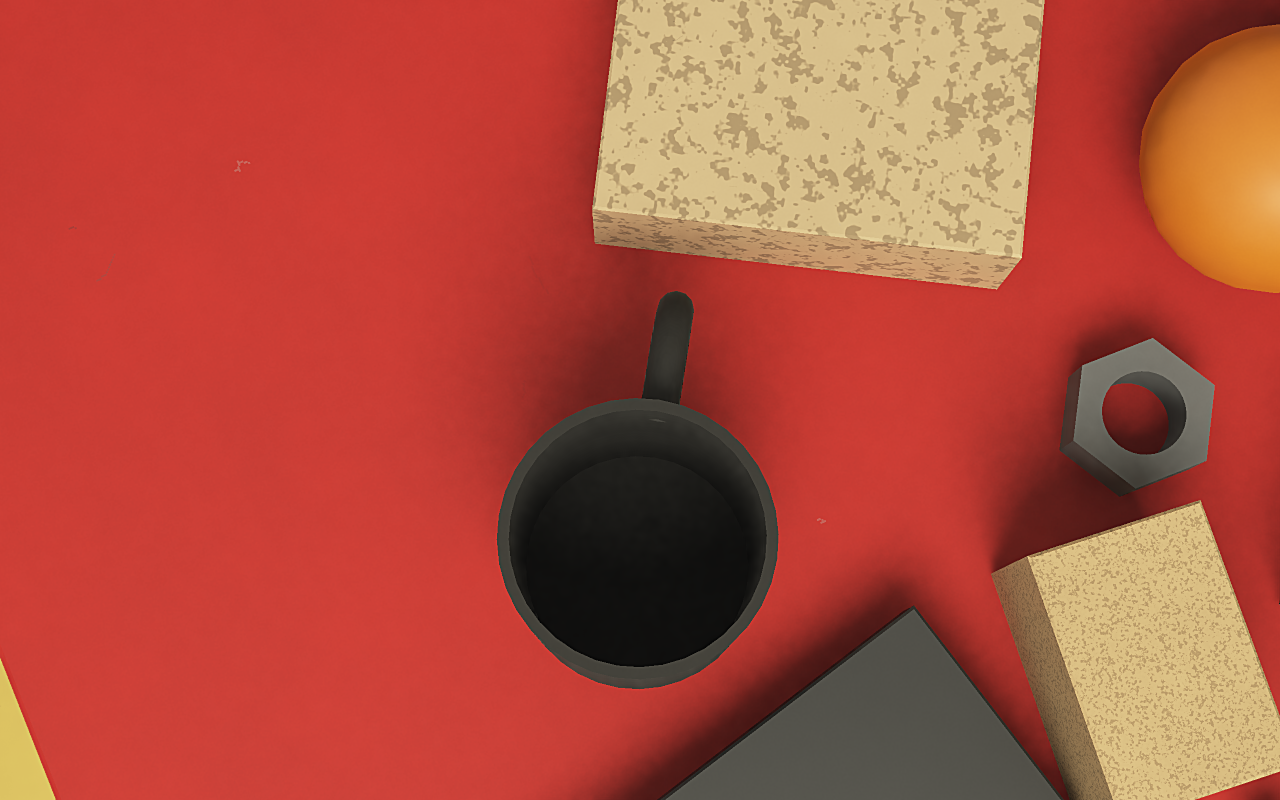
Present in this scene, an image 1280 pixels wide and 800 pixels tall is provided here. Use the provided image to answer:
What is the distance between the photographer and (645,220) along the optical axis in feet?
1.96

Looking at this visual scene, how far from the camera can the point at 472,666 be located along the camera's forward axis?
2.007 feet

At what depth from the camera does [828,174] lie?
0.59 meters

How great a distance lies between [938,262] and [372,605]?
19.3cm

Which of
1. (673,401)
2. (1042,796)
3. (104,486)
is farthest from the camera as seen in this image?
(104,486)

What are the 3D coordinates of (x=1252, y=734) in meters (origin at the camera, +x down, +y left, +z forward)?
(0.088, -0.161, 0.551)

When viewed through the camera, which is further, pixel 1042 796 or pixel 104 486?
pixel 104 486

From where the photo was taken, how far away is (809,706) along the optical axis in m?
0.59

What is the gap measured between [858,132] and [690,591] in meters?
0.14

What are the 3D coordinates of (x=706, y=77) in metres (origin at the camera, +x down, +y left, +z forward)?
(-0.092, -0.019, 0.597)

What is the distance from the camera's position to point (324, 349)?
62.7cm

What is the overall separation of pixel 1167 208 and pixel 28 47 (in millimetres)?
344

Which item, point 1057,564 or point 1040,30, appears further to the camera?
point 1040,30

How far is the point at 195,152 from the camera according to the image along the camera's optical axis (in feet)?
2.09

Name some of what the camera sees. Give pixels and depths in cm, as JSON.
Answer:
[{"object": "nut", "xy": [1174, 394], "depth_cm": 61.1}]

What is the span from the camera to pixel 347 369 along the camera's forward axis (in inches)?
24.65

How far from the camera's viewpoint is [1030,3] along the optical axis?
0.60 metres

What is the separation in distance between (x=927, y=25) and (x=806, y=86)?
0.129ft
